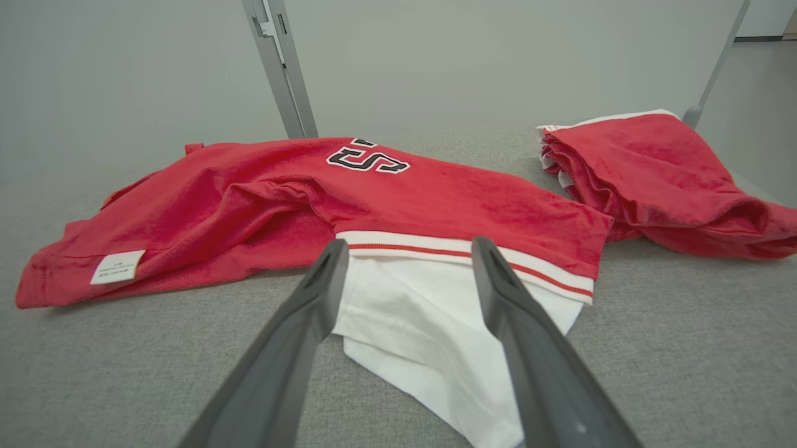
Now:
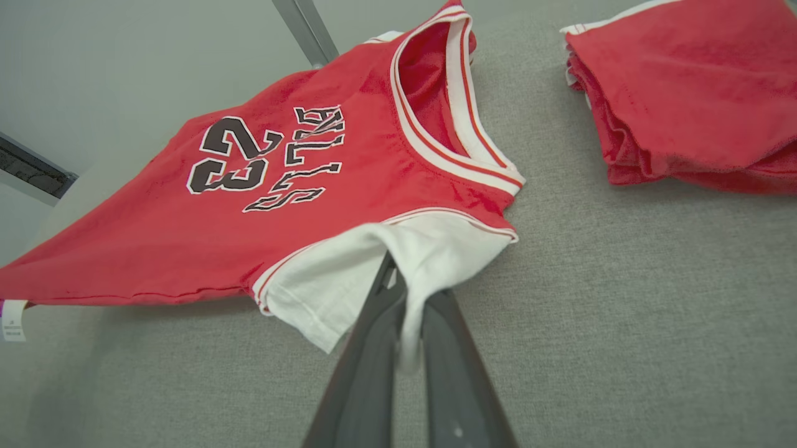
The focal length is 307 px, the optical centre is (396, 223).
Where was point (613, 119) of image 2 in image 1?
[596, 181]
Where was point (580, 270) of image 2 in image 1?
[582, 310]
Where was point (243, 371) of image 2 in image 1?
[178, 420]
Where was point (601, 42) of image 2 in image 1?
[574, 134]
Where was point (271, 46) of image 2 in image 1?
[256, 116]
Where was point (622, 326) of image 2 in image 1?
[632, 363]
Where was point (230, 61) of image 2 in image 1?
[209, 119]
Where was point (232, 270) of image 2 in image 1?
moved
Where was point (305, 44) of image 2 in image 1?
[289, 121]
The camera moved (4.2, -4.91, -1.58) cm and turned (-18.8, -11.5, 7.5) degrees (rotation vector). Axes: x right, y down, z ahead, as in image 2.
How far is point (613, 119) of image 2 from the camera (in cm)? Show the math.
In image 1: (596, 181)
Lens distortion: small
Corrected for the turn = (596, 181) rotated by (18.8, 11.5, -7.5) degrees = (720, 8)
Parallax in y = 8 - 119 = -111 px
Pixels from centre = 8 - 223 = -215 px
Depth = (focal length * move down - pixels from centre * move ahead) / parallax = (307 * (-4.91) - (-215) * (-1.58)) / (-111) = (-1507.37 - 339.7) / (-111) = -1847.07 / (-111) = 16.6 cm
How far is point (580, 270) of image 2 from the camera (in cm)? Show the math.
In image 1: (582, 310)
Lens distortion: small
Corrected for the turn = (582, 310) rotated by (18.8, 11.5, -7.5) degrees = (677, 180)
Parallax in x = 677 - 580 = 97 px
Pixels from centre = 677 - 396 = 281 px
Depth = (focal length * move right - pixels from centre * move ahead) / parallax = (307 * 4.2 - 281 * (-1.58)) / 97 = (1289.4 - (-443.98)) / 97 = 1733.38 / 97 = 17.9 cm
